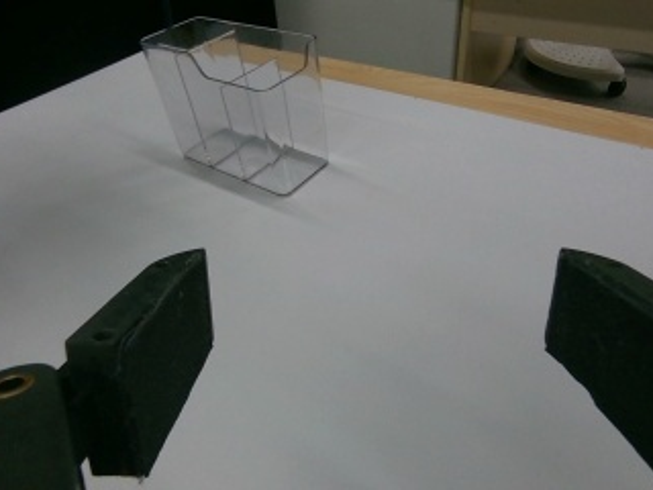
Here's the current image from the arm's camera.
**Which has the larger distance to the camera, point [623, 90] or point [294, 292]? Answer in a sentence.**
Point [623, 90] is deeper.

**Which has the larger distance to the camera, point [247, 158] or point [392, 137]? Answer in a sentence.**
Point [392, 137] is deeper.

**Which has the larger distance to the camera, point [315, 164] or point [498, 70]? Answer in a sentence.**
Point [498, 70] is deeper.

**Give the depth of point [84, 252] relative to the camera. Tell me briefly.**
12.5 in or so.

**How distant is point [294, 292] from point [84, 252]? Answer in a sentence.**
My estimate is 6.3 in.

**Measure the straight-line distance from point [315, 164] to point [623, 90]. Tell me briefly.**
Just about 69.3 in.

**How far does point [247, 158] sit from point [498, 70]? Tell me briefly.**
Somewhere around 67.7 in.

